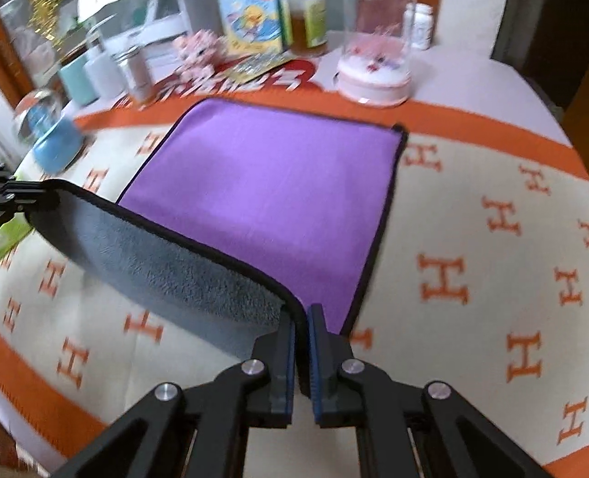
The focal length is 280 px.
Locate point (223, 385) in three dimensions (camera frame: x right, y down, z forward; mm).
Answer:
(-20, 41, 69)

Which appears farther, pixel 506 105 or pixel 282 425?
pixel 506 105

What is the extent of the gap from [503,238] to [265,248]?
23.8cm

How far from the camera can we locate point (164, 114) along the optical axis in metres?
0.372

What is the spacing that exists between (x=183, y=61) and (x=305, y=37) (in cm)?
21.7

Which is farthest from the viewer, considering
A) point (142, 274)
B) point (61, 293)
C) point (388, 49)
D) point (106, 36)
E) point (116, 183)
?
point (106, 36)

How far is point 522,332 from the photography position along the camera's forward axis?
0.182 meters

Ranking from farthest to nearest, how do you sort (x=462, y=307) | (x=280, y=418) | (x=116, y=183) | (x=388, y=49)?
(x=116, y=183)
(x=388, y=49)
(x=462, y=307)
(x=280, y=418)

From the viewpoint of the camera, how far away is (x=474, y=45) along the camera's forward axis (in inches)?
17.22

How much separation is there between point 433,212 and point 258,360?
0.767 feet

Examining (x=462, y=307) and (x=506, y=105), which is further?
(x=506, y=105)

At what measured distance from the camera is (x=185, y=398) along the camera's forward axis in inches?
2.62

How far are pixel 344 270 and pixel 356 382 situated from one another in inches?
6.23

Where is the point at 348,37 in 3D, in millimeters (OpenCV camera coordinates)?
(68, -261, 289)

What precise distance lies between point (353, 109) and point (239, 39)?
30.8 cm

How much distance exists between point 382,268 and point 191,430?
19.9 centimetres

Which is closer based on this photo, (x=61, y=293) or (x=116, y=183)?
(x=61, y=293)

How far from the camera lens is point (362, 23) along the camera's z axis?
0.258 metres

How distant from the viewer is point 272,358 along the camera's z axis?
85 millimetres

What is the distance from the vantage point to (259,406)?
6.7 cm

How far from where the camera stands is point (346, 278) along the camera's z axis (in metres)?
0.222

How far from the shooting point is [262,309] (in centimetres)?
12.9

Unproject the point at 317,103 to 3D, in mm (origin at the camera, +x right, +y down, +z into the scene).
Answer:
(30, -183, 344)
